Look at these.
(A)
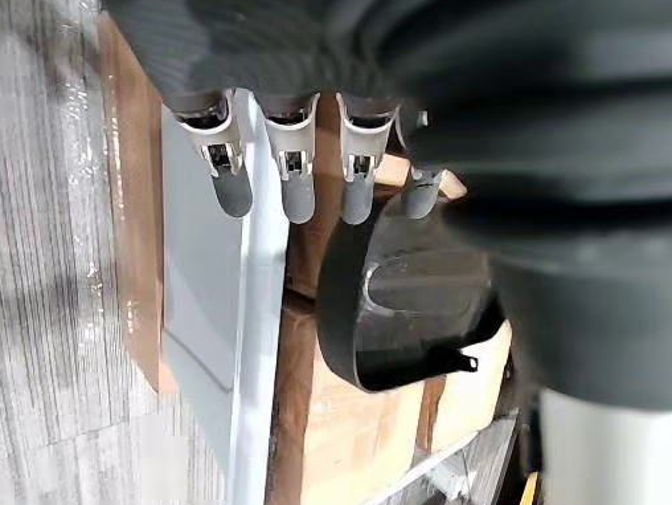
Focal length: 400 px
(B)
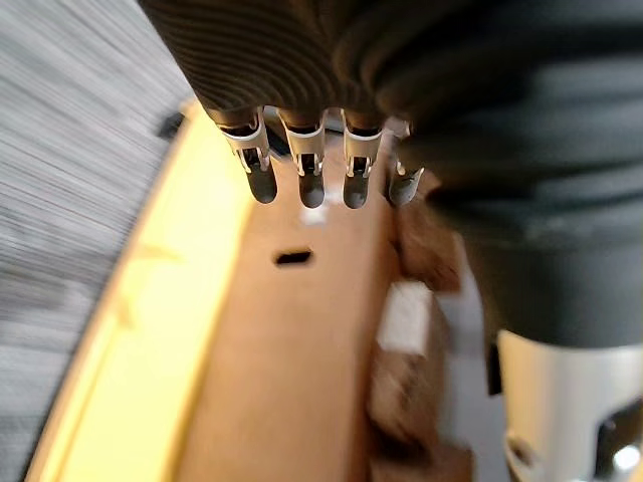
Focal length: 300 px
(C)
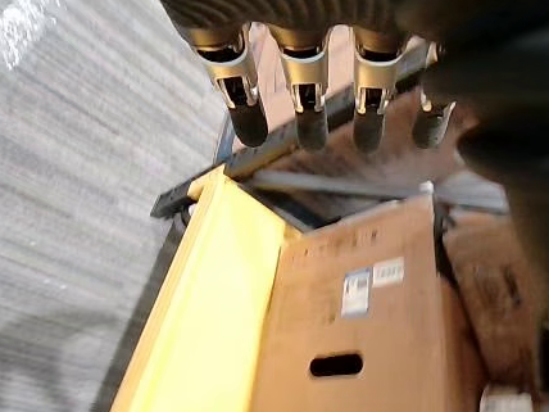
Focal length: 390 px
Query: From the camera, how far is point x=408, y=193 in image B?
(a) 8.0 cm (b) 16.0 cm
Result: b
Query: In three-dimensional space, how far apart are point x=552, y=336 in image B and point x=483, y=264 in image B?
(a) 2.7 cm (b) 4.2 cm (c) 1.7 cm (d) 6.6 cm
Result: c
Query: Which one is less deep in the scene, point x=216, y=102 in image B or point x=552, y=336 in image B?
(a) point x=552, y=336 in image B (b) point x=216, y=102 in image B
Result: a
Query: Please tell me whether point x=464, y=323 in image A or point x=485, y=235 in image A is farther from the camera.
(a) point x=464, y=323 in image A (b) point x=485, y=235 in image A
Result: a
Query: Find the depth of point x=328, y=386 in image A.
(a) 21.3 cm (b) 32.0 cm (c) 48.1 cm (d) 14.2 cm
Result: b
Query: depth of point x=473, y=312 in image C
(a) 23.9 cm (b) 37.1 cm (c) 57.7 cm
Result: b
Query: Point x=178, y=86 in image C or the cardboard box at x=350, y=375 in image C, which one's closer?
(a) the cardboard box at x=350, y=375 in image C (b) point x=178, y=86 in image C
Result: a
